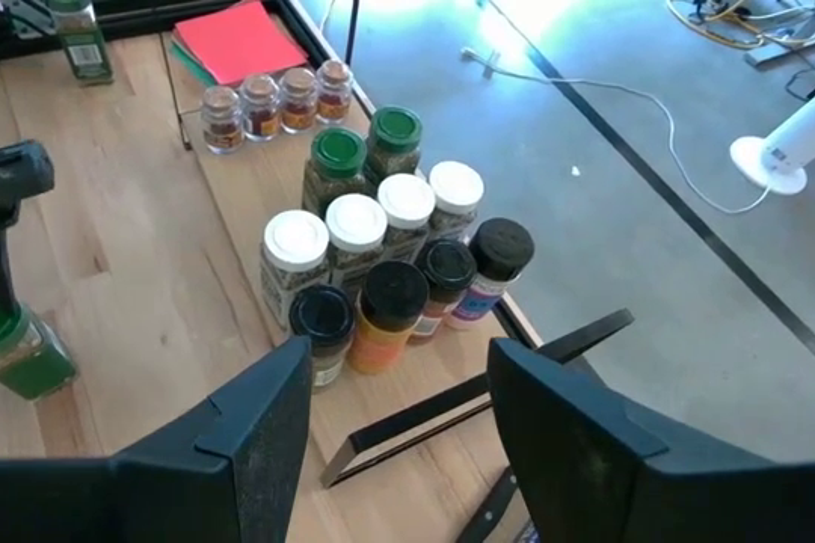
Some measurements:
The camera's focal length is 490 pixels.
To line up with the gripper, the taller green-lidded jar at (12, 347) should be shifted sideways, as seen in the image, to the right.
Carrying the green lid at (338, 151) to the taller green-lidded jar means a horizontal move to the left in the frame.
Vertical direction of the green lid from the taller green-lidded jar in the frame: up
